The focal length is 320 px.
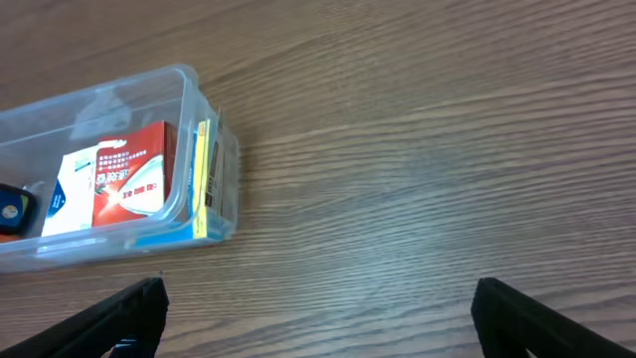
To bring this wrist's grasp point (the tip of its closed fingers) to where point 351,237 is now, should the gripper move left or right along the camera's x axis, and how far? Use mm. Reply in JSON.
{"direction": "right", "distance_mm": 30}

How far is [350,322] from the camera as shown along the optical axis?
0.795 ft

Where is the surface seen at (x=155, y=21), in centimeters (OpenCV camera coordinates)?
(-23.1, -22.6, 46.2)

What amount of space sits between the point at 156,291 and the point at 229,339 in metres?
0.200

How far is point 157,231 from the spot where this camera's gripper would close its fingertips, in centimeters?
17.3

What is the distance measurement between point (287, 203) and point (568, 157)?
228mm

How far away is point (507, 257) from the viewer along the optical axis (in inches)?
9.07

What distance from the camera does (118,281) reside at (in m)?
0.311

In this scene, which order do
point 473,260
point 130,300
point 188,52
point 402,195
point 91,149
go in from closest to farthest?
point 130,300, point 473,260, point 402,195, point 91,149, point 188,52

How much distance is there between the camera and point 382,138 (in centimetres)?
29.3

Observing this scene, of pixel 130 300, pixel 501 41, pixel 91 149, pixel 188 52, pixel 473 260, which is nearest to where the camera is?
pixel 130 300

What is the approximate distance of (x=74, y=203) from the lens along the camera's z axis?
30.8 cm

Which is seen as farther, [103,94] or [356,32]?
[356,32]

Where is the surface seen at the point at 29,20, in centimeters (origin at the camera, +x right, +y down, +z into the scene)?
(-50.8, -27.9, 56.9)

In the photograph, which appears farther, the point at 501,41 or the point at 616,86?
the point at 501,41

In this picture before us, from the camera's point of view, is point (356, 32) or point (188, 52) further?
point (188, 52)

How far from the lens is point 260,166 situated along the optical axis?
317 millimetres

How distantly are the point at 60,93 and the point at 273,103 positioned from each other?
0.345 metres

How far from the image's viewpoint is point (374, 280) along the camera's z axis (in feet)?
0.818

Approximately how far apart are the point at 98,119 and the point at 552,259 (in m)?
0.399

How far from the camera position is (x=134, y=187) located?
10.23 inches

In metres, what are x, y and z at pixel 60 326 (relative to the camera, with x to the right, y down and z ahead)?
(-0.051, 0.030, 0.064)

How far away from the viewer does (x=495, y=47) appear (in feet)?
0.974

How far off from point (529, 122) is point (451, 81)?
0.245ft

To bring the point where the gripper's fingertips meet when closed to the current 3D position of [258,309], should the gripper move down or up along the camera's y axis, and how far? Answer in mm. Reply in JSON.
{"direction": "down", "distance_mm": 74}

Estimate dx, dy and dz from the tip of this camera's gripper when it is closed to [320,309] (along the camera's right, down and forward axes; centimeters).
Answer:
(0.4, 6.9, 15.7)

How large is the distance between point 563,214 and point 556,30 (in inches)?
6.77
